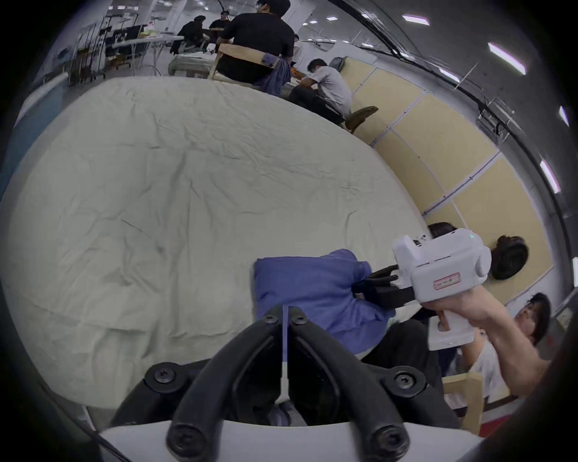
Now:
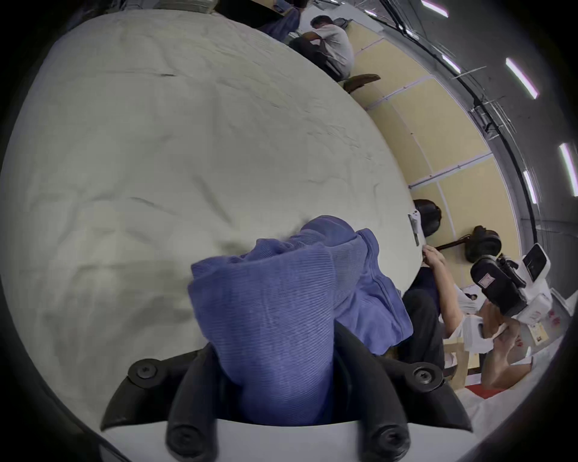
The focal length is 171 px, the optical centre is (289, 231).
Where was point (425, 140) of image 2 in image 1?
[432, 160]
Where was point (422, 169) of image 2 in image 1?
[435, 191]
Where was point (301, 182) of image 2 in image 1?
[235, 210]
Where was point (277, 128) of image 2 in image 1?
[225, 173]
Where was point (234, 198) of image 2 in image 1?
[174, 220]
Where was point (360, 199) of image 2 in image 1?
[316, 224]
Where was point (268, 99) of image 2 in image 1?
[225, 151]
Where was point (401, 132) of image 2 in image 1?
[408, 159]
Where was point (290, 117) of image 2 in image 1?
[243, 162]
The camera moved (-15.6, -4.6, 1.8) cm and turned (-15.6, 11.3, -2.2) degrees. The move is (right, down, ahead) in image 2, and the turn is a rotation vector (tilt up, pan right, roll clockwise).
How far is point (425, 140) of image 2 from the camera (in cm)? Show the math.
Same point in image 1: (432, 160)
Lens distortion: too large to triangulate
Depth ≈ 108.6 cm
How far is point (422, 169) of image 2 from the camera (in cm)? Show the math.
Same point in image 1: (435, 191)
Lens distortion: too large to triangulate
Depth ≈ 115.6 cm
